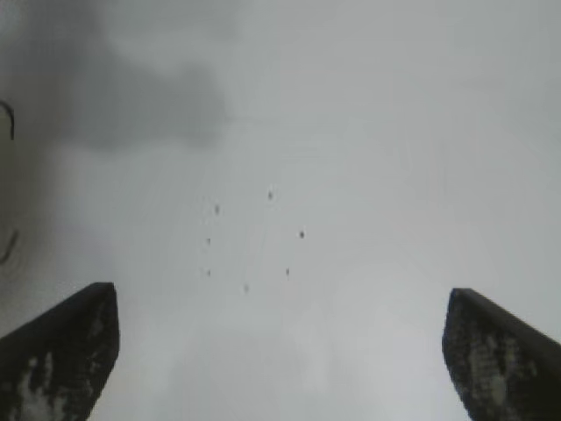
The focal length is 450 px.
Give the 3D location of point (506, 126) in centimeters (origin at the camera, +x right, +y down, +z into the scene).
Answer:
(18.5, -6.1, 37.6)

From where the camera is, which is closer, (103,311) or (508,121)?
(103,311)

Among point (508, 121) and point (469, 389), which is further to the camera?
point (508, 121)

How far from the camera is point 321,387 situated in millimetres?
368

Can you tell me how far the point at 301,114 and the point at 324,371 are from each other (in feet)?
0.695

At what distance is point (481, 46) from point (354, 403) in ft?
1.024

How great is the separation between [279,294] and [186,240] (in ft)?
0.289

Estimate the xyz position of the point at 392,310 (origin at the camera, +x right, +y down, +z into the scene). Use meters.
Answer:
(0.090, 0.090, 0.371)

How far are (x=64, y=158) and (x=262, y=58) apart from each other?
0.595 ft

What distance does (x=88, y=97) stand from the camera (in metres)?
0.371

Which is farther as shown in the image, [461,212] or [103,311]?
[461,212]

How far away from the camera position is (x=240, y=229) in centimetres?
37.1

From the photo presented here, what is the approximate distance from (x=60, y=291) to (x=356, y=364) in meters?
0.246

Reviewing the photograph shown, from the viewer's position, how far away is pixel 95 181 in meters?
0.370

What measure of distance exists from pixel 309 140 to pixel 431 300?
0.166 metres

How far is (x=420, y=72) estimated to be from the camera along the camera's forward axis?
0.376 meters

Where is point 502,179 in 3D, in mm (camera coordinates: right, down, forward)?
(181, -18, 375)

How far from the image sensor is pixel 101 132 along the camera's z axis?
37.1 centimetres

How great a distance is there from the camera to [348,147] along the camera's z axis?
0.373m

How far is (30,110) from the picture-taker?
1.213 feet

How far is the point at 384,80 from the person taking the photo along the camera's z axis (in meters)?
0.375
